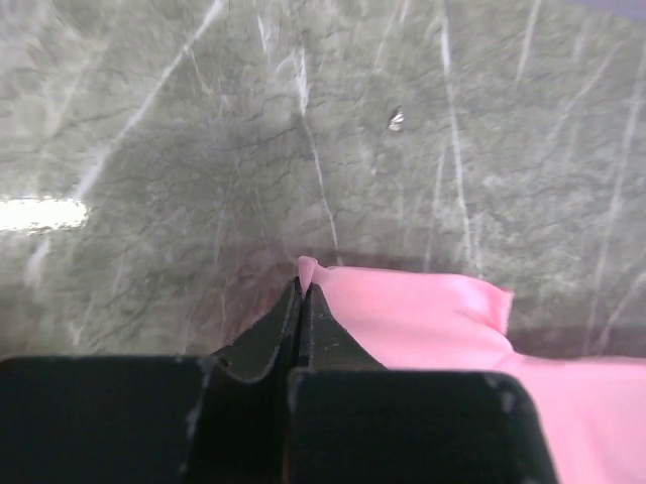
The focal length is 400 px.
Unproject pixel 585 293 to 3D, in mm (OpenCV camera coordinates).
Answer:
(226, 42, 334)

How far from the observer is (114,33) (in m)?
0.161

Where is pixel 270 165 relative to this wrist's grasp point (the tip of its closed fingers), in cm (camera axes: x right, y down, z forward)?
(-2.0, -5.7, 4.8)

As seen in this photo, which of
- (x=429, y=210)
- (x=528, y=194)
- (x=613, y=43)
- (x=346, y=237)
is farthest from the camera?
(x=613, y=43)

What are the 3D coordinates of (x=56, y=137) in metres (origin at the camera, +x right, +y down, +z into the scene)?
(-0.106, -0.043, 0.156)

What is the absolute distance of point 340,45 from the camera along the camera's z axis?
0.207m

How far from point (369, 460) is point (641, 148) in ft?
1.435

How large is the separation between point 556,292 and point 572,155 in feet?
0.357

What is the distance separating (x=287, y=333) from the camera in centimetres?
9.5

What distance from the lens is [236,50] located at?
0.184 meters

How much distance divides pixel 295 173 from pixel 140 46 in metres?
0.088

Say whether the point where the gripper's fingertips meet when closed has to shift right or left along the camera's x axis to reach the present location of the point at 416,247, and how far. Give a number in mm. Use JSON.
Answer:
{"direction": "right", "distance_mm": 65}

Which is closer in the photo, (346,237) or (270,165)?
(270,165)

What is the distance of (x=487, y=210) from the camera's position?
0.882 feet

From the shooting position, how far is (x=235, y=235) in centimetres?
19.3

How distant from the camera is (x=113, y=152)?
0.544 feet

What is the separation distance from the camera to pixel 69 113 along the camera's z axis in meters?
0.157

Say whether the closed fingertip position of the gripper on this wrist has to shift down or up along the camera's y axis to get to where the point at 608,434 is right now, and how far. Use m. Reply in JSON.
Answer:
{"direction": "down", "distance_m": 0.108}

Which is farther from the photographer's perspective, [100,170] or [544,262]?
[544,262]

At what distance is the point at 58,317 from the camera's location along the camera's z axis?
0.163 m

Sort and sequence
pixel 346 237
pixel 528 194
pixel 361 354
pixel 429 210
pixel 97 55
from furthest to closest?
1. pixel 528 194
2. pixel 429 210
3. pixel 346 237
4. pixel 97 55
5. pixel 361 354

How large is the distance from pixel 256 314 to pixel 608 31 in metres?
0.346

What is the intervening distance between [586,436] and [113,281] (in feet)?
0.970

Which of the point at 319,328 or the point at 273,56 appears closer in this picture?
the point at 319,328

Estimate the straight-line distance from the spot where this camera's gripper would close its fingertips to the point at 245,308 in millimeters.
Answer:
62

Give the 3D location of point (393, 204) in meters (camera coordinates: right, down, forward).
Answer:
(0.042, -0.024, 0.233)

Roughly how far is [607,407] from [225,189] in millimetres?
279
